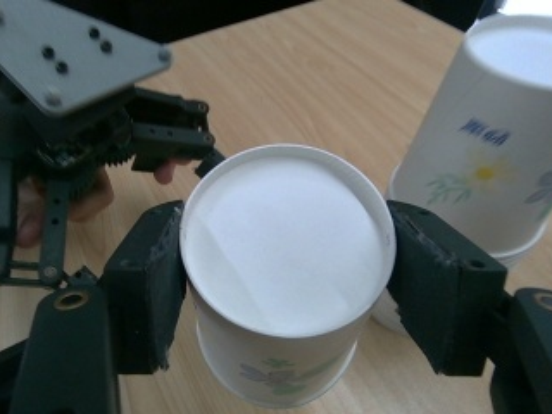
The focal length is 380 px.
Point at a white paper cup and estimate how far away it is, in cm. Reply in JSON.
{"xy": [288, 245], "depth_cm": 8.9}
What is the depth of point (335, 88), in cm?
42.3
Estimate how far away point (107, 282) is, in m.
0.069
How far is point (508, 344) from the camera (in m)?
0.066
